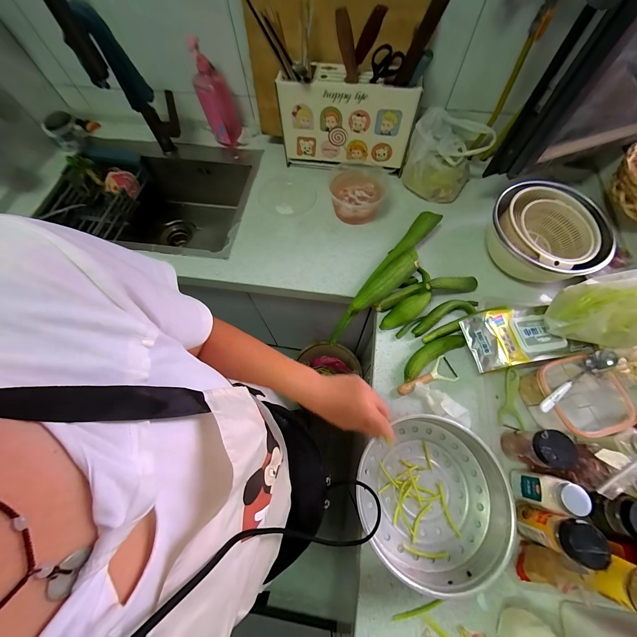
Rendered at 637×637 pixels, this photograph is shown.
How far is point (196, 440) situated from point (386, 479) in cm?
42.0

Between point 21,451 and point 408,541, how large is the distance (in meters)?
0.57

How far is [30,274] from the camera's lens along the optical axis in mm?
159

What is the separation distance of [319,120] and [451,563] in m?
1.01

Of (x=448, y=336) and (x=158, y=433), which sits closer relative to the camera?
(x=158, y=433)

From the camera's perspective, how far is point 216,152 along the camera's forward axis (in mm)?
905

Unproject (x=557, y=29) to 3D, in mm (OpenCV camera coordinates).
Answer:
(517, -625, 580)

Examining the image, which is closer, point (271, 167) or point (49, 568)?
point (49, 568)

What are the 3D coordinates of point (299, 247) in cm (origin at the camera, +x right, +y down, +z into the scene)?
(-5.4, -19.9, 75.2)

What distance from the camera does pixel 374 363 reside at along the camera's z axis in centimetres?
61.1

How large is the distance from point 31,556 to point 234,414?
0.14m

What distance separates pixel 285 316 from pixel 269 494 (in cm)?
72.3

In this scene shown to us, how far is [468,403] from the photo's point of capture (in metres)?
0.57

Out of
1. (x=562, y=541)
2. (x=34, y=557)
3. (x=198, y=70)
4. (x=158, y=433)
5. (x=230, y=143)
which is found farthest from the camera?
(x=230, y=143)

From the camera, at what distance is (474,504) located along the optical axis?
49.8 centimetres

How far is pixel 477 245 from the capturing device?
0.72 m

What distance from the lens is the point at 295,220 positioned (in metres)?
0.80

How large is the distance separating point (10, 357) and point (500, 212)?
0.84m

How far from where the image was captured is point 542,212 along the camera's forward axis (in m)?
0.65

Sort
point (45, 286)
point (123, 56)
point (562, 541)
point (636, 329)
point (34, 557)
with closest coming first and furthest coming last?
1. point (34, 557)
2. point (45, 286)
3. point (562, 541)
4. point (636, 329)
5. point (123, 56)

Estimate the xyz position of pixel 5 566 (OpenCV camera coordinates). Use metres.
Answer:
(-0.148, 0.117, 0.127)

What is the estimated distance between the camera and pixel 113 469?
0.17m

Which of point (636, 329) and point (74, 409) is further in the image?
point (636, 329)
